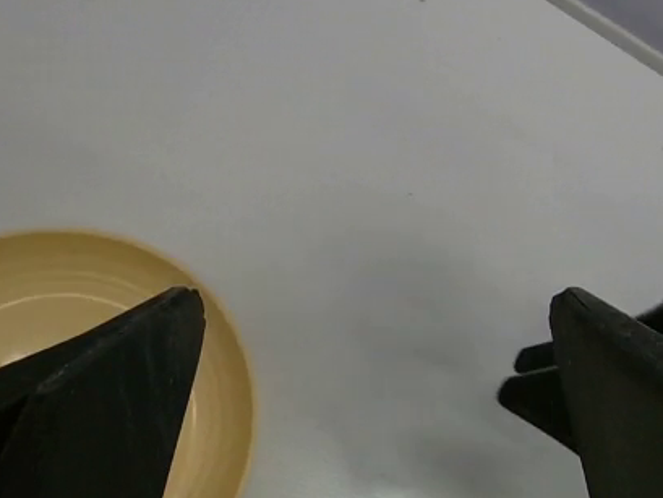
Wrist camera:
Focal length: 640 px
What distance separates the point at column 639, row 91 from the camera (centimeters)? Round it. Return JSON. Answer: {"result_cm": 58}
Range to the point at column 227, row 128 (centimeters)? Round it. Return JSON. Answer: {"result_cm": 43}
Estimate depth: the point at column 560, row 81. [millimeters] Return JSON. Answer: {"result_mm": 547}
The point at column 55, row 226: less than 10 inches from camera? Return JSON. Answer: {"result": false}
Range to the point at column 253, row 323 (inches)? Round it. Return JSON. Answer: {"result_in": 16}
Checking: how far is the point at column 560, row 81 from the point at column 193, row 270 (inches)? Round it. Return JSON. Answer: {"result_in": 14}
